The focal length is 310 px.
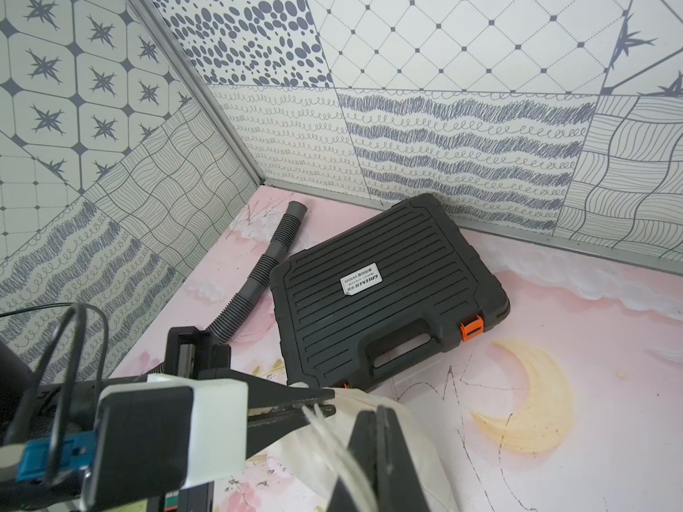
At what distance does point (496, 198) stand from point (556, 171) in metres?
0.117

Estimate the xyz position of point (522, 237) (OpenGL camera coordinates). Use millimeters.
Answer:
(365, 34, -578)

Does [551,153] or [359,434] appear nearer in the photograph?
[359,434]

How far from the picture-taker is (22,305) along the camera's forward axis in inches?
24.54

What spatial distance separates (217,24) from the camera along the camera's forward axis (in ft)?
1.976

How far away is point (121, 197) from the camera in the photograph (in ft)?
2.329

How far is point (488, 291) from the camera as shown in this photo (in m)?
0.452

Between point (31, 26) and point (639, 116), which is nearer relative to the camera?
point (639, 116)

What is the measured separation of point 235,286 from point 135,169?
31.8 cm

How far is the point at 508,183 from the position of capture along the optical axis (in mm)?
521

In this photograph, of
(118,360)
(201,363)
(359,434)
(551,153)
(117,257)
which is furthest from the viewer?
(118,360)

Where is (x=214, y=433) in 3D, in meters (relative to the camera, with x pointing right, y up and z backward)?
(-0.046, -0.062, -0.121)

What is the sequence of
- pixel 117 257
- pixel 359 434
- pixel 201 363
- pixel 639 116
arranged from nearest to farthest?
pixel 359 434
pixel 201 363
pixel 639 116
pixel 117 257

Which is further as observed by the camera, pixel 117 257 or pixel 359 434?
pixel 117 257

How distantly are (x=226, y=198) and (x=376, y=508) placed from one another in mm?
944

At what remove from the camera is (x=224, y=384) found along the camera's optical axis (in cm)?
13.0

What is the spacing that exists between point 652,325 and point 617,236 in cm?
14.8

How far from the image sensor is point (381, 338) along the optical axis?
0.480m

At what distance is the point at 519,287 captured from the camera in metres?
0.518

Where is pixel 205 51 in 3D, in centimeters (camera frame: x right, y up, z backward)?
(-28.3, 40.5, -67.6)

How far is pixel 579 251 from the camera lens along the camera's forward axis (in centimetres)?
52.6

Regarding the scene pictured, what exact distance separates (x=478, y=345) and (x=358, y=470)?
0.487 meters

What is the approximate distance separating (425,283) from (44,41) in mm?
745
